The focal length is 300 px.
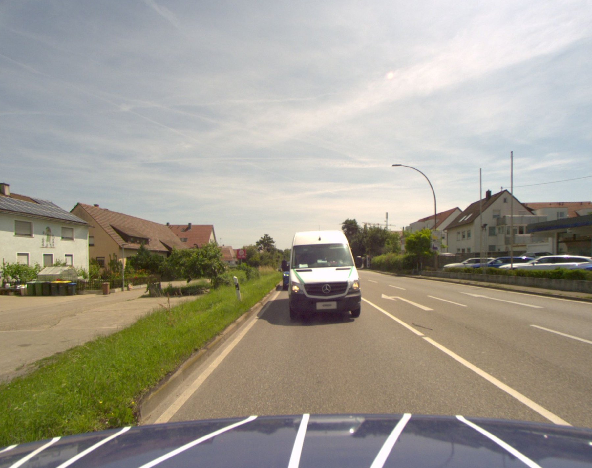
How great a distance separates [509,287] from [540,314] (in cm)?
770

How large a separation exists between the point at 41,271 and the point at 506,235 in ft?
180

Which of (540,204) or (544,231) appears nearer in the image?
(544,231)

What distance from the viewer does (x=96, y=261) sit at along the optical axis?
40319mm

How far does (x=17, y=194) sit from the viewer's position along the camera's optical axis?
31.4 meters

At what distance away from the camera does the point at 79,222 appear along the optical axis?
3343 centimetres

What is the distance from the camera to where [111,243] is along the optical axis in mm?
40517

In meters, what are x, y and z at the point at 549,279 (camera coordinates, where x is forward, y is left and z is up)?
(12.57, -11.15, -2.02)

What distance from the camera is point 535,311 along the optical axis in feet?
27.6

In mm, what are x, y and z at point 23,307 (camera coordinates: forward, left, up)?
(18135, 16272, -4456)

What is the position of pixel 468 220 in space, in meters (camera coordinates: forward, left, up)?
(46.80, -27.37, 1.93)

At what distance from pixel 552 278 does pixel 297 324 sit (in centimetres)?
1206

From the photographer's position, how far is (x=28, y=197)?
32.7 metres

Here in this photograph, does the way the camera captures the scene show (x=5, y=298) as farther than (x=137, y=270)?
No

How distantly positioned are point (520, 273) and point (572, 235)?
53.1 ft

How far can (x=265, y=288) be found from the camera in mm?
16529

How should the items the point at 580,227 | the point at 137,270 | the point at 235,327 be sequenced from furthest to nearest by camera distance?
the point at 137,270 > the point at 580,227 > the point at 235,327

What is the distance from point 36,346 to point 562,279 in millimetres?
18765

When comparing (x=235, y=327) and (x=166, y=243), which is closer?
(x=235, y=327)

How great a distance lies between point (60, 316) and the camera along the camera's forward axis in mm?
14127

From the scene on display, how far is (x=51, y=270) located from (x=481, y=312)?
31.7 meters

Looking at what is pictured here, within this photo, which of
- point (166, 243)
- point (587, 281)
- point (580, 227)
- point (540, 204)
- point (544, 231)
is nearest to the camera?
point (587, 281)

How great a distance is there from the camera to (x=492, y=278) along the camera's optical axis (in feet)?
53.9
